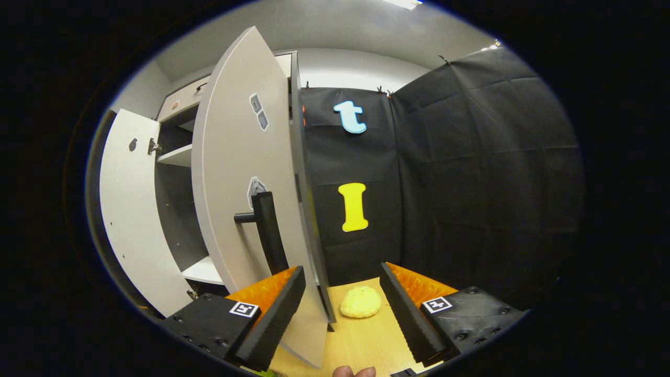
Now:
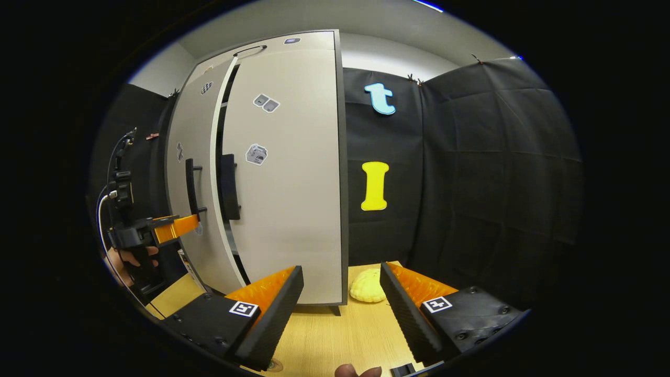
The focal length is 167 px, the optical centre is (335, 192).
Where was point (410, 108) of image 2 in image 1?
[381, 123]
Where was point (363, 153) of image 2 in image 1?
[338, 176]
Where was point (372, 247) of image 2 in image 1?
[359, 266]
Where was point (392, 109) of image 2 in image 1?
[363, 126]
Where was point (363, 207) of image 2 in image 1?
[344, 229]
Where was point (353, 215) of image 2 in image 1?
[335, 236]
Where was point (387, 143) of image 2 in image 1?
[361, 163]
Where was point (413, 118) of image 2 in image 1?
[385, 133]
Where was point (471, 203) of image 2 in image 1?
[454, 213]
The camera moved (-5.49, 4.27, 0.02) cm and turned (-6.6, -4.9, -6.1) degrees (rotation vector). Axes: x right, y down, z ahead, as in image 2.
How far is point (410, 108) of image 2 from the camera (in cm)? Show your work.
In image 1: (381, 123)
Lens distortion: too large to triangulate
Depth ≈ 100.7 cm
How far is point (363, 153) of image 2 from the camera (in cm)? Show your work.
In image 1: (338, 176)
Lens distortion: too large to triangulate
Depth ≈ 100.2 cm
